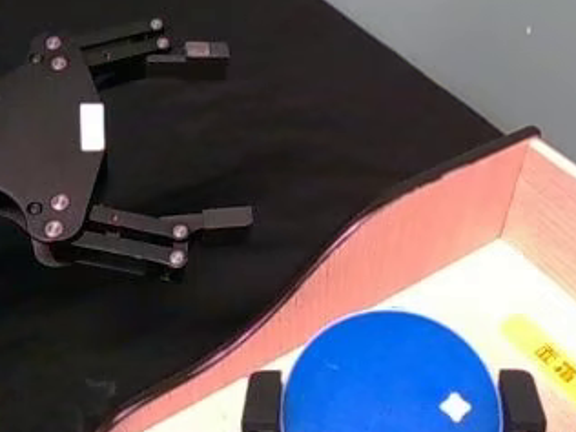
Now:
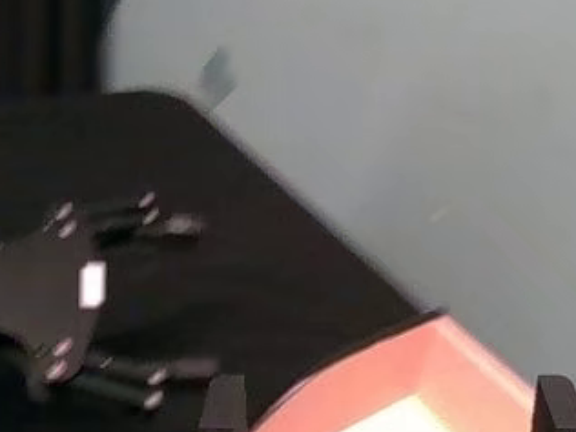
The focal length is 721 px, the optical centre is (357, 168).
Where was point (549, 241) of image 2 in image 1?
out of view
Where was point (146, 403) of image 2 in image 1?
[172, 260]
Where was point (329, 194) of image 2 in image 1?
[399, 23]
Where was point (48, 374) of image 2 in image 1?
[48, 232]
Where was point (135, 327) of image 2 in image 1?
[190, 181]
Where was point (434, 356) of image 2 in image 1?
[526, 187]
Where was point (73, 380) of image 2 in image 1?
[78, 238]
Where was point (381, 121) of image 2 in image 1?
out of view
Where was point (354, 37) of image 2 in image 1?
out of view
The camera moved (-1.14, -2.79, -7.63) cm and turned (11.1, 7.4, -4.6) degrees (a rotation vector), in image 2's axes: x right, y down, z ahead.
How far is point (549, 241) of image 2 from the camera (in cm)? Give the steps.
Same point in image 1: out of view, so can't triangulate
Depth by eye ≈ 49.8 cm
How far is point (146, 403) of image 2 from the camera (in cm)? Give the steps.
Same point in image 1: (172, 260)
Lens distortion: small
Without the rotation = (172, 260) rotated by (-11.1, -7.4, 4.6) degrees = (44, 394)
Parallax in x = 44 - 146 = -102 px
Pixels from centre = 44 - 357 = -313 px
Depth = (focal length × move right - pixels from centre × move ahead) / parallax = (721 × (-1.14) - (-313) × (-7.63)) / (-102) = (-821.94 - 2388.19) / (-102) = -3210.13 / (-102) = 31.5 cm
